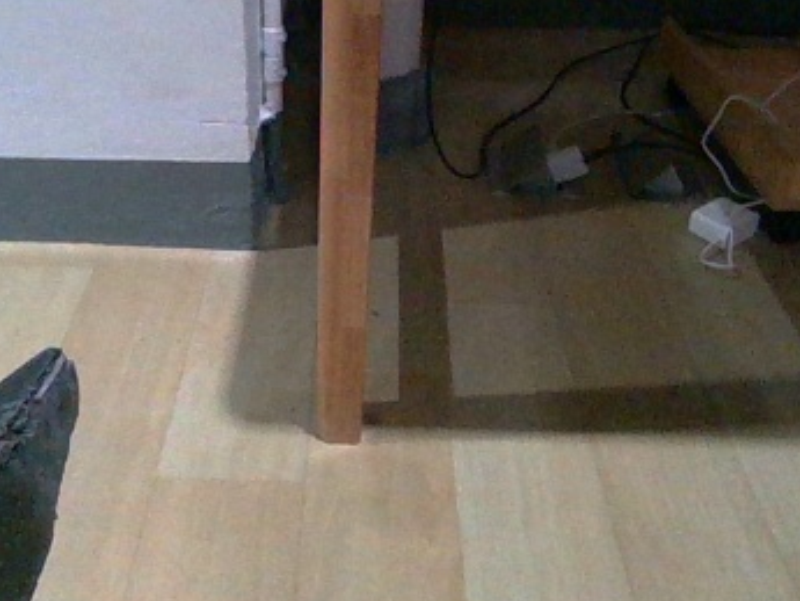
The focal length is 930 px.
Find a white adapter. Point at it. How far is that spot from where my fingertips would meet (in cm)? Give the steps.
Where the fingertips would meet: pixel (442, 391), depth ≈ 10.2 cm
White adapter: pixel (724, 223), depth ≈ 108.5 cm
Ahead = object depth − fingertip depth = 108.5 − 10.2 = 98.3 cm
Right of the fingertips ≈ 41.9 cm
Down from the fingertips ≈ 1.1 cm
Straight-line distance = √(ahead² + right² + down²) = √(98.3² + 41.9² + 1.1²) = 106.9 cm
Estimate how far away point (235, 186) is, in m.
0.927
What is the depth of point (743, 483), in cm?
77.2
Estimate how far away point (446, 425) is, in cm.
82.1
